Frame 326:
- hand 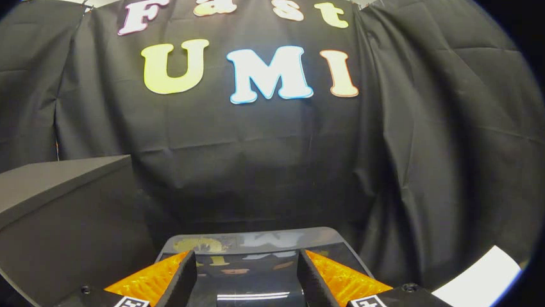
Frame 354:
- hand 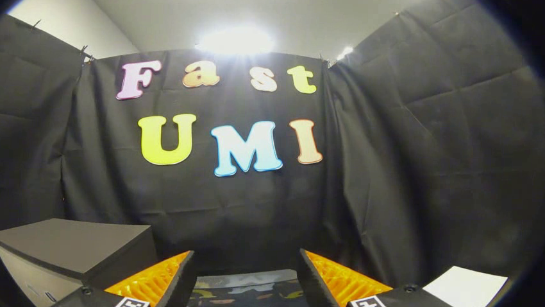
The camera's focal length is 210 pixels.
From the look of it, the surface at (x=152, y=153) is 97.5 cm from the camera.
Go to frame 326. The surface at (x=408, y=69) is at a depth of 78.7 cm.
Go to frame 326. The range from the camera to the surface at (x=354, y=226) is 100.1 cm.
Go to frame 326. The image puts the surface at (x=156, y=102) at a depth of 79.4 cm.
